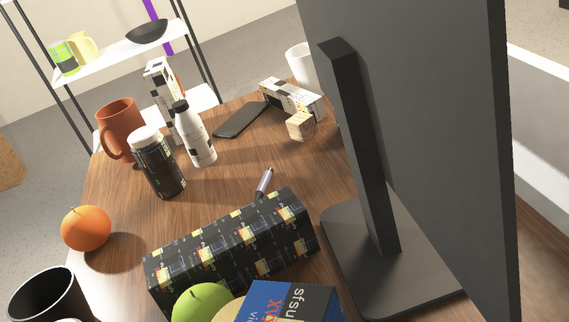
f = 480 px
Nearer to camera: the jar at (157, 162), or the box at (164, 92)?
jar

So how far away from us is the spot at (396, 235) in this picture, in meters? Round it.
0.58

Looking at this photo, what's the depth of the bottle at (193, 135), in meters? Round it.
0.90

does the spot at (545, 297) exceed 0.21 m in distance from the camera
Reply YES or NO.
YES

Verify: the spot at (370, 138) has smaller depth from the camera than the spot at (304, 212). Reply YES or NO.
YES

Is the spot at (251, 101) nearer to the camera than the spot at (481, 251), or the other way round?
spot at (481, 251)

